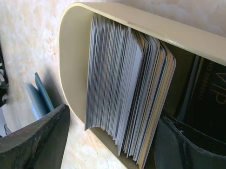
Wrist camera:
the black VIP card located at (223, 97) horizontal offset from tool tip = Right 6 cm
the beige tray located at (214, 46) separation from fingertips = 9 cm
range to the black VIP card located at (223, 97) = 11 cm
